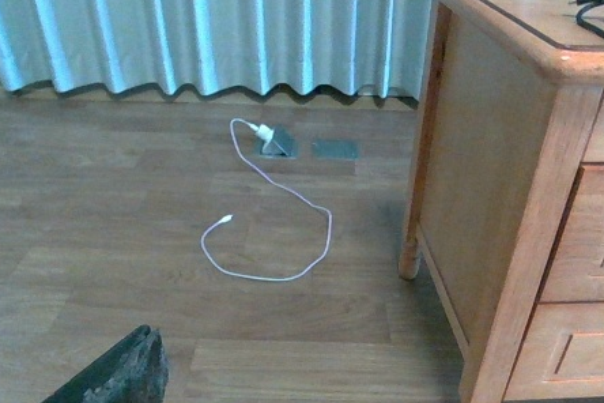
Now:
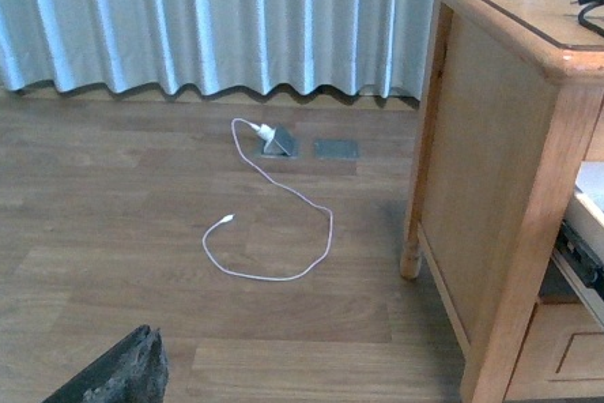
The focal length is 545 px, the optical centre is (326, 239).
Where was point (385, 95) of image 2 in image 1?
[384, 96]
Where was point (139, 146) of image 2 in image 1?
[138, 146]
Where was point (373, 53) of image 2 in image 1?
[372, 53]
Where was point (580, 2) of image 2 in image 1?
[578, 2]
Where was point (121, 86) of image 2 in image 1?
[120, 86]
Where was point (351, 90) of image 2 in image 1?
[350, 90]
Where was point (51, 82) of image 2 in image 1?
[49, 82]
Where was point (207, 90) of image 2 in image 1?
[206, 90]
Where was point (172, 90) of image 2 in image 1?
[170, 90]
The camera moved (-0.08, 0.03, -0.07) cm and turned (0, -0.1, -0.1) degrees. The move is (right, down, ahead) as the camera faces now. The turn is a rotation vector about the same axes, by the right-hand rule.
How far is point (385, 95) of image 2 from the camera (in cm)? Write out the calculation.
Match in image 1: (384, 96)
Lens distortion: small
With the camera's turn undone = (384, 96) rotated by (0, 0.1, 0.1) degrees = (385, 96)
Shift in y = 96 - 95 = 1 px, too small to triangulate
Estimated depth ≈ 185.0 cm
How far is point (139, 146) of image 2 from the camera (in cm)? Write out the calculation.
Match in image 1: (138, 146)
Lens distortion: small
With the camera's turn undone = (138, 146) rotated by (0, 0.1, 0.1) degrees = (139, 146)
Shift in x = 139 - 139 = 0 px, too small to triangulate
Estimated depth ≈ 151.6 cm
